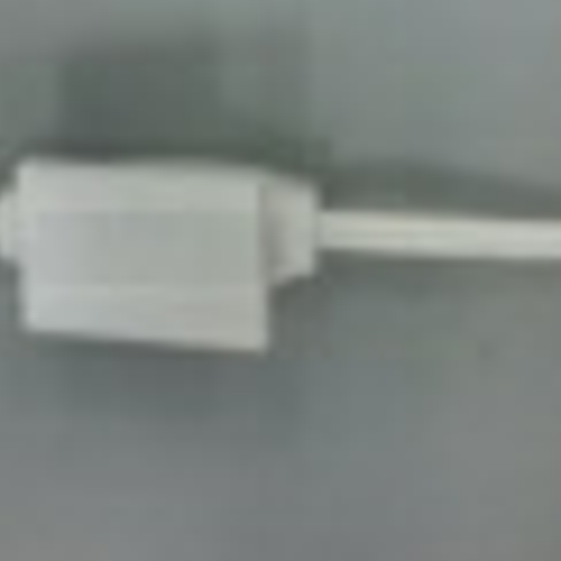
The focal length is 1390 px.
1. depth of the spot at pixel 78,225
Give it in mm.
About 236 millimetres.
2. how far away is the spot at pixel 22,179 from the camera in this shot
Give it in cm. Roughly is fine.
Maybe 24 centimetres.
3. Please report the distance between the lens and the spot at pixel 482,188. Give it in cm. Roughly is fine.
Roughly 26 centimetres from the viewpoint.
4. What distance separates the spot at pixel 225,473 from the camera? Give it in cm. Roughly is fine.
It's roughly 28 centimetres from the lens.
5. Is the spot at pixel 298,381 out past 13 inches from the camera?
Nope
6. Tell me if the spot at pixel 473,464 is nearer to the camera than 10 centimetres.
Nope
